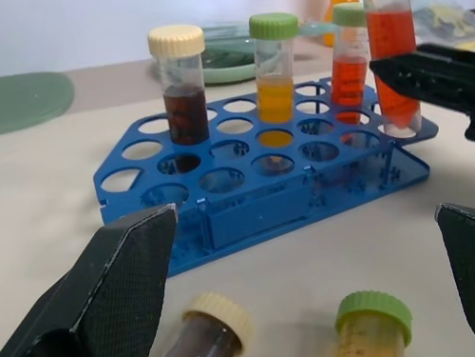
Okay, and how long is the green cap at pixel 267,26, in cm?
3.2 cm.

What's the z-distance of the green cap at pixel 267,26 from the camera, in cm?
25.0 cm.

